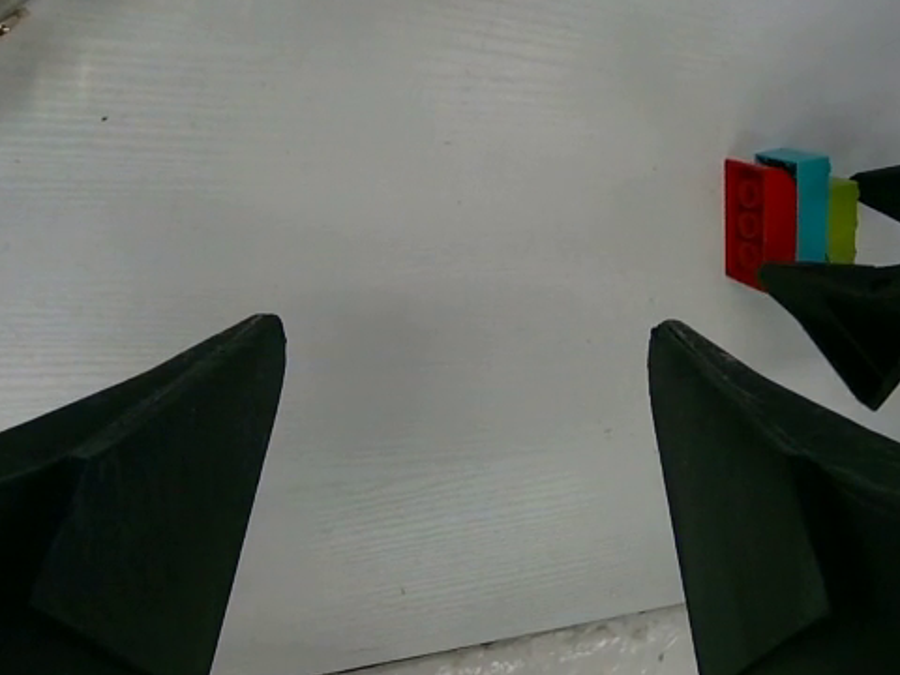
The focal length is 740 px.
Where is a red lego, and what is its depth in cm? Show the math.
Location: (760, 192)
Edge pixels: (726, 225), (795, 225)
Apparent size = 795 - 726 = 69 px
Real size ≈ 3.3 cm
Depth = focal length × real size / apparent size = 740 × 3.3 / 69 = 35.4 cm
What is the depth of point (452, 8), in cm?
30.2
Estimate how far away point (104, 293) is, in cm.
28.2
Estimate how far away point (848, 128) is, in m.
0.392
